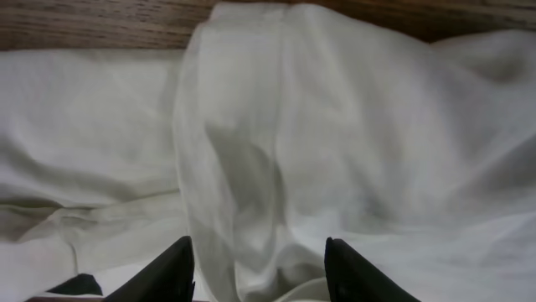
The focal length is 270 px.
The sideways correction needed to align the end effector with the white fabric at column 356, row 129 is 0.032 meters to the right.
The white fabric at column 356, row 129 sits 0.096 meters from the camera.
